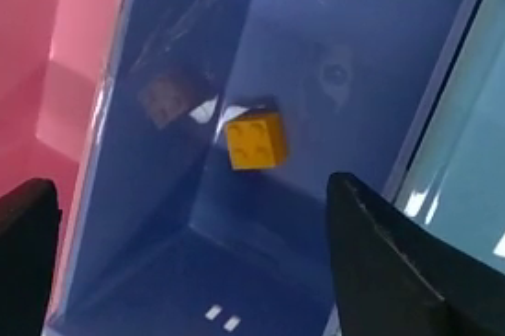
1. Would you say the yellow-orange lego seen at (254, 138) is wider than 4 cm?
No
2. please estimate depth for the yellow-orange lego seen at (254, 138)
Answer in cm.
23.1 cm
